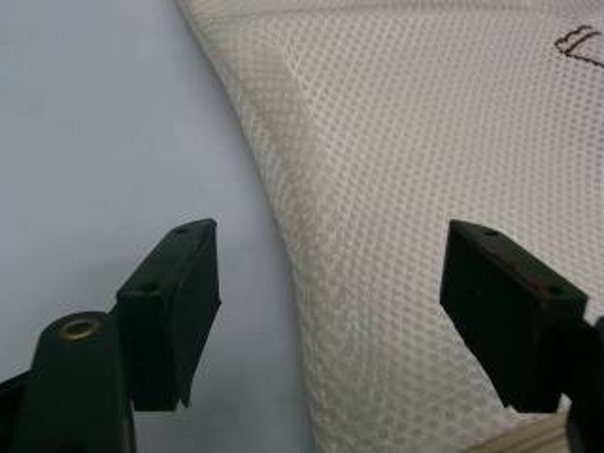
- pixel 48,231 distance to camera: 0.14 metres.
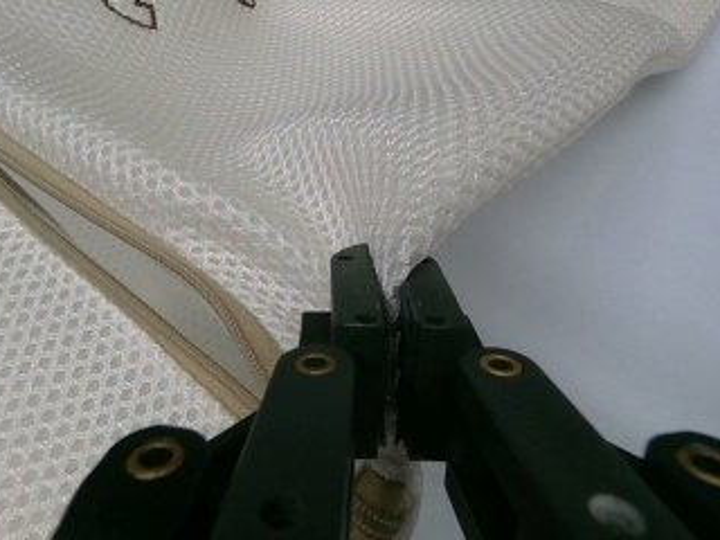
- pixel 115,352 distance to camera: 0.12 metres.
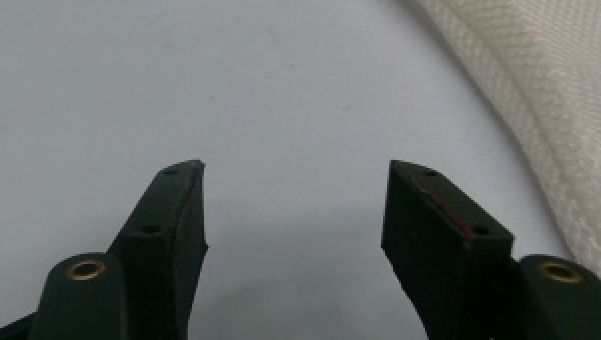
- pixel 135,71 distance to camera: 0.17 metres.
